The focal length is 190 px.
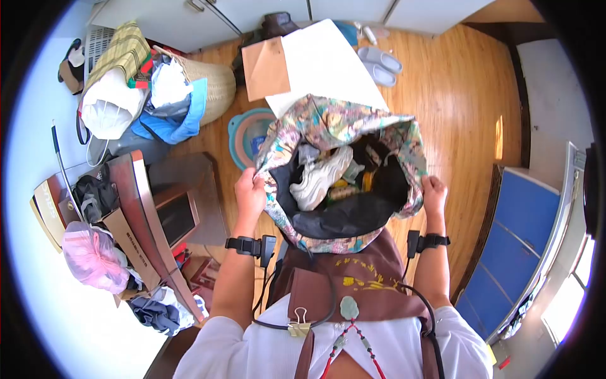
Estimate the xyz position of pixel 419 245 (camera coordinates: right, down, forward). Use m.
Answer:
(0.276, 0.129, 0.388)

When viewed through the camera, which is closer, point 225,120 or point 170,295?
point 170,295

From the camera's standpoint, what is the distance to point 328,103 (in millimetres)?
542

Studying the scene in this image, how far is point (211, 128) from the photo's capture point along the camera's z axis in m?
1.044

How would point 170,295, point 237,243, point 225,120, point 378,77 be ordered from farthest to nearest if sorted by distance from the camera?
point 225,120 → point 378,77 → point 170,295 → point 237,243

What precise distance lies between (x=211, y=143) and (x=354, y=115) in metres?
0.933

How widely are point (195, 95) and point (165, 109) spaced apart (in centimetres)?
12.8

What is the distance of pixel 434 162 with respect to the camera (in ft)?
3.178

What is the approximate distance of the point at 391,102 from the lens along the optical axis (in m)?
0.902

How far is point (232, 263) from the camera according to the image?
33.9 centimetres

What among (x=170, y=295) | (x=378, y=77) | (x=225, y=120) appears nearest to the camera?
(x=170, y=295)

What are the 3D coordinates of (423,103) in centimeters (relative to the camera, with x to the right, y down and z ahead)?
(69.5, -50.7, 88.0)

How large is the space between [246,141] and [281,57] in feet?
1.706

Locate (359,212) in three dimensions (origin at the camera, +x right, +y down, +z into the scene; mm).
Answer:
(161, 63, 542)

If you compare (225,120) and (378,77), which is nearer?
(378,77)

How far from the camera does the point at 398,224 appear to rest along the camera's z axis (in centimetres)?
111.5

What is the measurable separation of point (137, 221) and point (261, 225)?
823mm

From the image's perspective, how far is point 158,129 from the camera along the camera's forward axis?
26.52 inches

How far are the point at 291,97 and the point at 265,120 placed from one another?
0.360 meters

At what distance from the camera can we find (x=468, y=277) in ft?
3.548

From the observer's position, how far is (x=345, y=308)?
20.2cm

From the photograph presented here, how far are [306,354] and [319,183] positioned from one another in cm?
50.2
